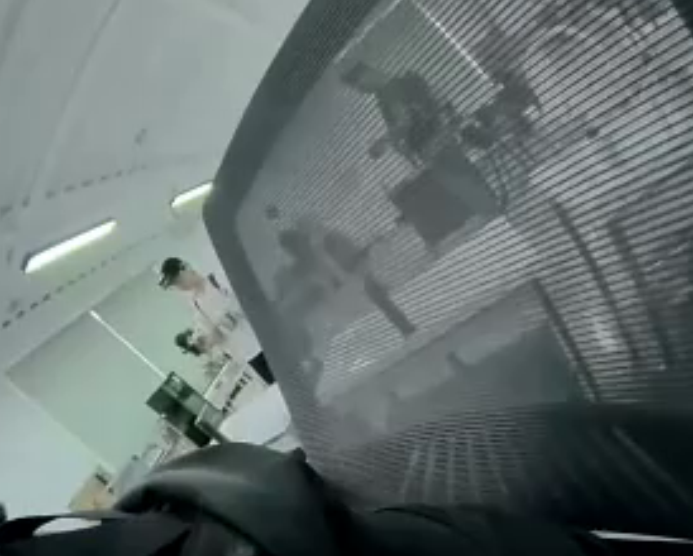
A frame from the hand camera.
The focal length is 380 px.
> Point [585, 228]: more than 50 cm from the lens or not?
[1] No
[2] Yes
[1]
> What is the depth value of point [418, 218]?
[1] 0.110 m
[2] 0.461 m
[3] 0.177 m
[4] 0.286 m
[4]
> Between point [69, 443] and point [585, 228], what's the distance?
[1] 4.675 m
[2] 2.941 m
[1]
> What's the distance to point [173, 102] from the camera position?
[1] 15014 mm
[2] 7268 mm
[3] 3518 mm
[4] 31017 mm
[3]
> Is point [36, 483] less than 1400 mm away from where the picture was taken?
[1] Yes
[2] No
[2]
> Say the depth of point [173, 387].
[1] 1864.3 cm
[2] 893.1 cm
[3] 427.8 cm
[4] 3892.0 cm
[3]
